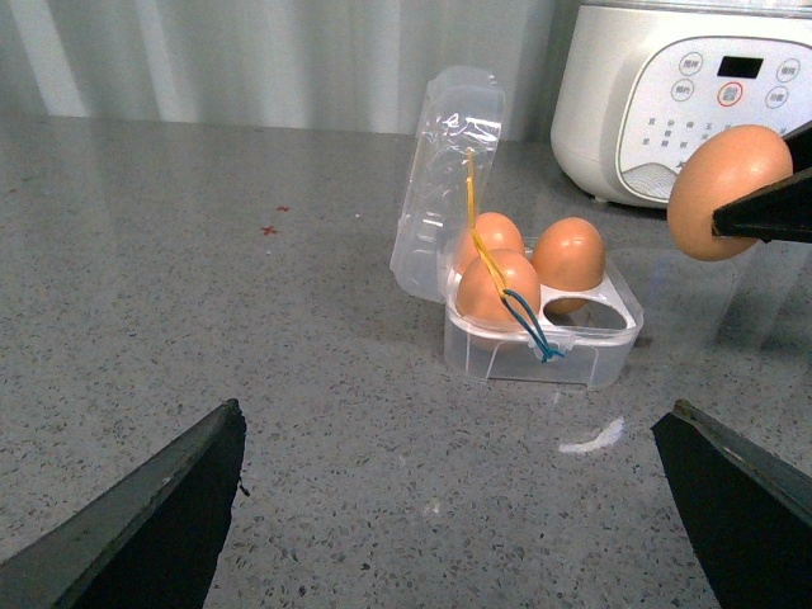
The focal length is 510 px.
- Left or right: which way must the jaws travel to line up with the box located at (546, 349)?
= right
